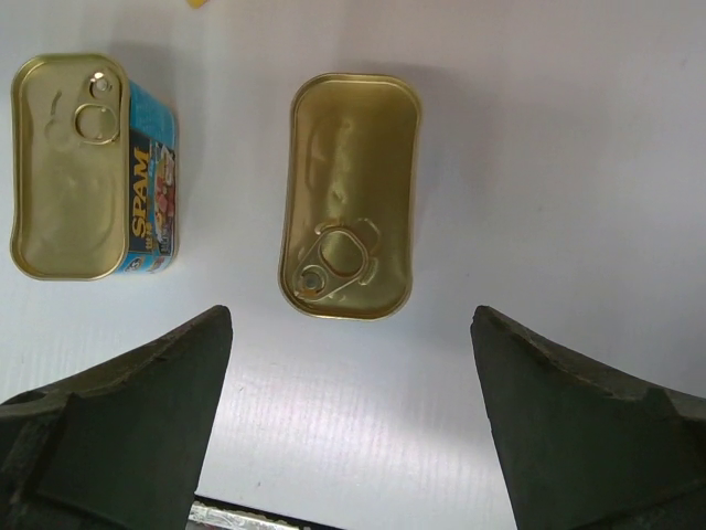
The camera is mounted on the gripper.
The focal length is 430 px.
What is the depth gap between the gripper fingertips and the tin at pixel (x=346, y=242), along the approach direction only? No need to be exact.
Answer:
4cm.
